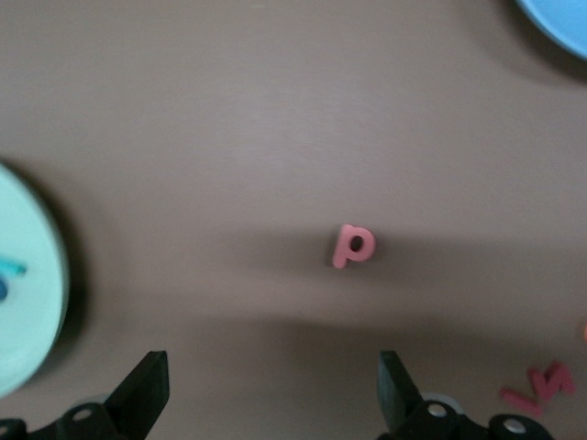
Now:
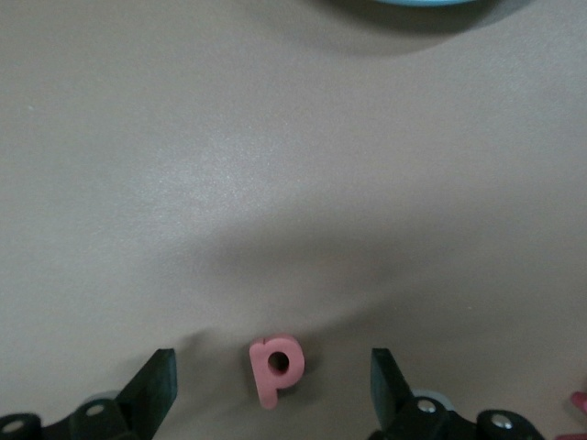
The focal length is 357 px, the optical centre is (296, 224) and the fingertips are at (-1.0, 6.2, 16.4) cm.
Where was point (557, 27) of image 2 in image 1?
out of view
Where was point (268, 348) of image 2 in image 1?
[354, 231]
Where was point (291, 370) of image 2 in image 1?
[363, 251]
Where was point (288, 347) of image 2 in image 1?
[367, 237]
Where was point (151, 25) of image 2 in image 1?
out of view
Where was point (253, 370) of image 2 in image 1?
[338, 239]
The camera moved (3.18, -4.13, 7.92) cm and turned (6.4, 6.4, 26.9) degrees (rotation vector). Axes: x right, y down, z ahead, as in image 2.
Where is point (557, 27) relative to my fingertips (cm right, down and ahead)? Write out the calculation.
Same point in image 1: out of view, so can't triangulate
Depth by eye ~ 18.7 cm
Right of the camera ~ 13.8 cm
Down from the camera ~ -10.4 cm
Offset = (right, down, depth) - fingertips = (13.8, -10.4, 18.7) - (-1.0, 6.2, 16.4) = (14.8, -16.6, 2.3) cm
Between the fingers? no
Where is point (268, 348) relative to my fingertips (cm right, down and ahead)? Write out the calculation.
Same point in image 1: (354, 231)
Lens distortion: small
Without the rotation = (354, 231) rotated by (-6.4, -6.4, -26.9) degrees = (321, 252)
Parallax in y = 252 - 348 = -96 px
Pixels from centre = 252 - 224 = 28 px
Depth = (focal length * move down - pixels from centre * move ahead) / parallax = (357 * (-4.13) - 28 * 7.92) / (-96) = (-1474.41 - 221.76) / (-96) = -1696.17 / (-96) = 17.7 cm
Right of the camera = (x - centre x) * depth / focal length = (268 - 296) * 17.7 / 357 = -1.4 cm
Down from the camera = (y - centre y) * depth / focal length = (348 - 224) * 17.7 / 357 = 6.1 cm
Offset = (right, down, depth) - fingertips = (-1.4, 6.1, 17.7) - (-1.0, 6.2, 16.4) = (-0.4, -0.1, 1.3) cm
Between the fingers? maybe
